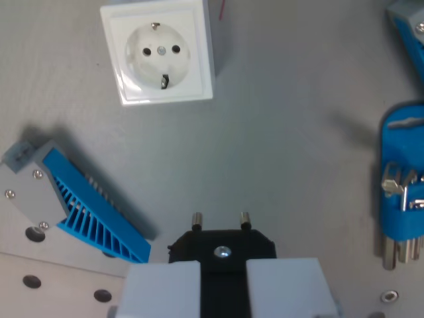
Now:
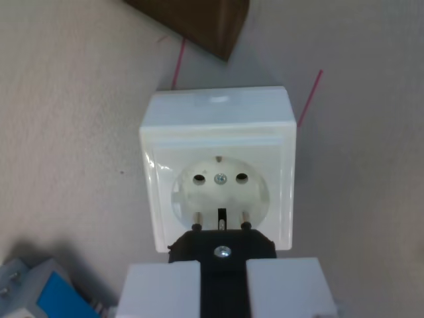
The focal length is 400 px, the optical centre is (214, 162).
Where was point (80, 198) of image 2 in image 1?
[69, 87]
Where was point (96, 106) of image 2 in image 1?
[75, 11]
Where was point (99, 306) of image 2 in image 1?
[90, 179]
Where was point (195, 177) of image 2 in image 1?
[144, 50]
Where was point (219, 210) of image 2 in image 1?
[163, 76]
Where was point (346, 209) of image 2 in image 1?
[265, 86]
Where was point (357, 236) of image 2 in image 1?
[275, 109]
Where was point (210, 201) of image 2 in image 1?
[157, 71]
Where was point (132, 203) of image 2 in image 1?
[107, 89]
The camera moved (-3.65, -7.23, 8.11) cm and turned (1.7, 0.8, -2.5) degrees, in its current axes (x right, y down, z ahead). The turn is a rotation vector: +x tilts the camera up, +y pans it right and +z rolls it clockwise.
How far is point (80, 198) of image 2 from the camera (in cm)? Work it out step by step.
In image 1: (69, 87)
Lens distortion: small
Corrected for the turn = (69, 87) rotated by (-1.7, -0.8, 2.5) degrees = (67, 93)
Disparity in y = 93 − 198 = -105 px
Pixels from centre = 93 − 162 = -69 px
Depth = (focal length × move down − pixels from centre × move ahead) / disparity = (400 × (-7.23) − (-69) × 8.11) / (-105) = (-2892 − (-559.59)) / (-105) = -2332.41 / (-105) = 22.2 cm
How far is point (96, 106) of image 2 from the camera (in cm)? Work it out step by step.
In image 1: (75, 11)
Lens distortion: small
Corrected for the turn = (75, 11) rotated by (-1.7, -0.8, 2.5) degrees = (77, 18)
Disparity in y = 18 − 106 = -88 px
Pixels from centre = 18 − 162 = -144 px
Depth = (focal length × move down − pixels from centre × move ahead) / disparity = (400 × (-7.23) − (-144) × 8.11) / (-88) = (-2892 − (-1167.84)) / (-88) = -1724.16 / (-88) = 19.6 cm
